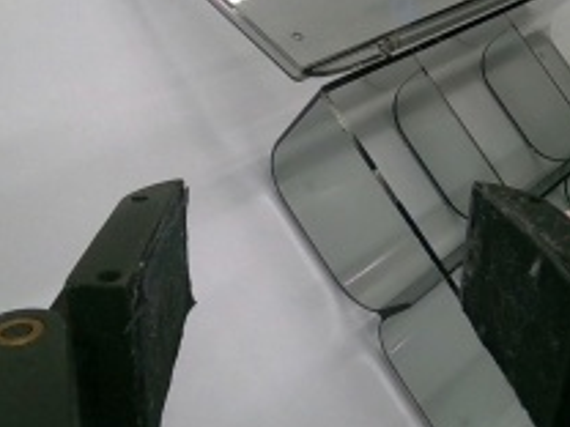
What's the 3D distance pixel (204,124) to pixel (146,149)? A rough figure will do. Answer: Roughly 0.02 metres.
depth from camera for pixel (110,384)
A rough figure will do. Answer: Pixel (110,384) sits about 0.07 metres away.
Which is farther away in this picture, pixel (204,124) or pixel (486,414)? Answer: I'd go with pixel (204,124).
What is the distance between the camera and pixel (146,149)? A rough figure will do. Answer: Its depth is about 0.18 metres.
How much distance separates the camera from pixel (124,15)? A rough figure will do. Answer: I'd say 0.19 metres.
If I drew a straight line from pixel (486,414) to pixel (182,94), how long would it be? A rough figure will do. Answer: Close to 0.13 metres.
